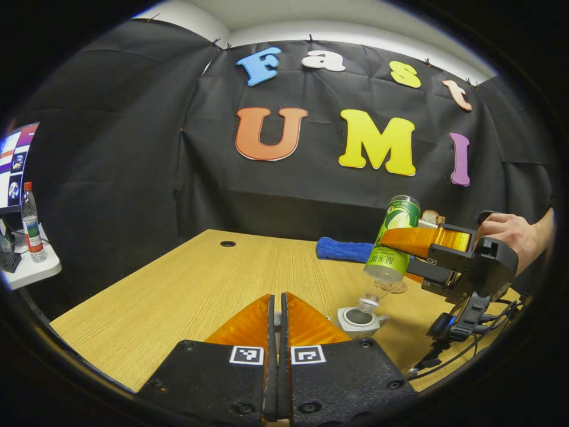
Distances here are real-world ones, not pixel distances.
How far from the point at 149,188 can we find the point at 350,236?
849mm

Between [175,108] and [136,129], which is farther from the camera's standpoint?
[175,108]

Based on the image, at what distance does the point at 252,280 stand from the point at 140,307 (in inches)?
9.65

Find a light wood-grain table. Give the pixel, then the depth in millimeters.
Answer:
(181,284), 312 millimeters

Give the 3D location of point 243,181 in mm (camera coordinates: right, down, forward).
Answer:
(-165, -146, 742)

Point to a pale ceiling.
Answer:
[308,8]

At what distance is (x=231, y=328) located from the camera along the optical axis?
8.6cm

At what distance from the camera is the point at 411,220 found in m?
0.194

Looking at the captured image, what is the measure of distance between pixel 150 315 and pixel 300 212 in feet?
2.033

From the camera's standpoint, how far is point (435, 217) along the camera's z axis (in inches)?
20.76

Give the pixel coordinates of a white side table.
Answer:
[30,270]

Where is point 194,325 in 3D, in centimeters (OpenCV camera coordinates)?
(-13.0, 18.5, 20.8)

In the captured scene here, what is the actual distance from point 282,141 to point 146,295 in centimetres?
73.3

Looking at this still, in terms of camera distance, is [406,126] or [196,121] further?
[196,121]

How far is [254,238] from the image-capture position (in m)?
0.707

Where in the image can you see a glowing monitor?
[12, 169]

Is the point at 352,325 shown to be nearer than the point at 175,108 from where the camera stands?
Yes

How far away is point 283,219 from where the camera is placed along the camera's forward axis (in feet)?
2.420

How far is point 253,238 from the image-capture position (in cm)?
71.6

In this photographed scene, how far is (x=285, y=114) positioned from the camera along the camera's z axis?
2.348 ft

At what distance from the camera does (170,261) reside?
40.2cm
